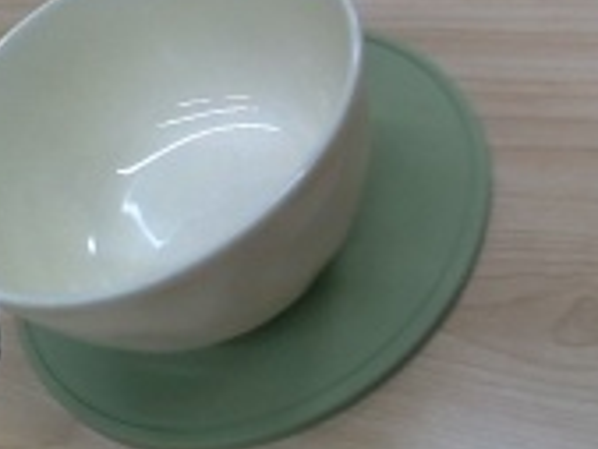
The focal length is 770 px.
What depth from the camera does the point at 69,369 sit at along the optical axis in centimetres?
23.1

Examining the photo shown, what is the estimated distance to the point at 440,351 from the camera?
202 millimetres

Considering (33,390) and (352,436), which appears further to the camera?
(33,390)

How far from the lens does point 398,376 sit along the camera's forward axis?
20.2cm

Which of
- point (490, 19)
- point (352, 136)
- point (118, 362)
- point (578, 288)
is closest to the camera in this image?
point (352, 136)

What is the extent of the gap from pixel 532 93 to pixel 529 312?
0.077 metres

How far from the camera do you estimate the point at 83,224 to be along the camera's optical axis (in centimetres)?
23.8

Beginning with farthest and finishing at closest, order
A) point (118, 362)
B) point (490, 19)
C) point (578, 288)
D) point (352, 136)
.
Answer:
point (490, 19), point (118, 362), point (578, 288), point (352, 136)

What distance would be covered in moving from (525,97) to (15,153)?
0.157 m

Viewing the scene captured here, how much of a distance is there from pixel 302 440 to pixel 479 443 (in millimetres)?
44

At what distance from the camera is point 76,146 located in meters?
0.241

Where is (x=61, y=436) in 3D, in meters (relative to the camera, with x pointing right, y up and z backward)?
(-0.067, -0.060, -0.225)

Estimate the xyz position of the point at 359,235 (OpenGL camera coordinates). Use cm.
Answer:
(1.8, -0.3, -22.5)

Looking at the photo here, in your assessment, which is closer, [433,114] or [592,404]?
[592,404]

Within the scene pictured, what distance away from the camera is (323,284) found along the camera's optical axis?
219 mm

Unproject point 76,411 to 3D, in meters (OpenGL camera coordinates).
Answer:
(-0.063, -0.053, -0.223)

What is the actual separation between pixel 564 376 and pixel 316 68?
0.109 metres

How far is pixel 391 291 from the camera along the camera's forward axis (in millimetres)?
211

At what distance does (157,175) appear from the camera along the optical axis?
0.253m

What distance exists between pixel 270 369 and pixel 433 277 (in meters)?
0.050

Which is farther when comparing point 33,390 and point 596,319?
point 33,390

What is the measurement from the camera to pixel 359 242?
224 mm

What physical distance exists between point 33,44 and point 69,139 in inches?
1.22
